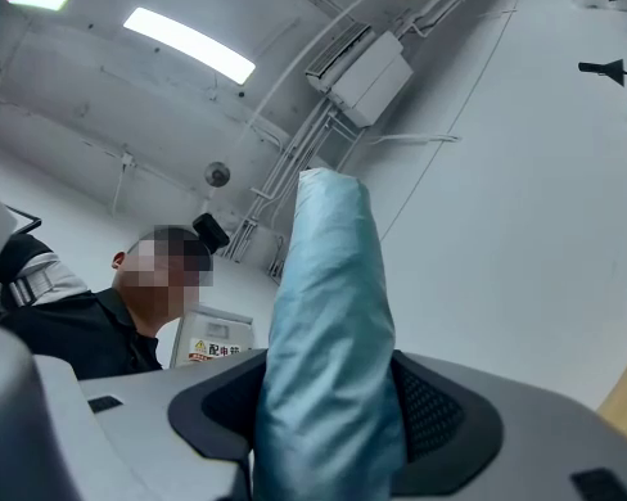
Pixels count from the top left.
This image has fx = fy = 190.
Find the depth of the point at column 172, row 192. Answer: About 1.61 meters
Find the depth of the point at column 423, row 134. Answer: About 1.24 meters
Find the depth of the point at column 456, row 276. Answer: About 0.79 meters
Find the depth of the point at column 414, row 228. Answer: About 1.11 meters
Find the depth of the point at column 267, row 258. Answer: About 2.10 meters
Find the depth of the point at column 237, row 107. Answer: About 1.54 meters
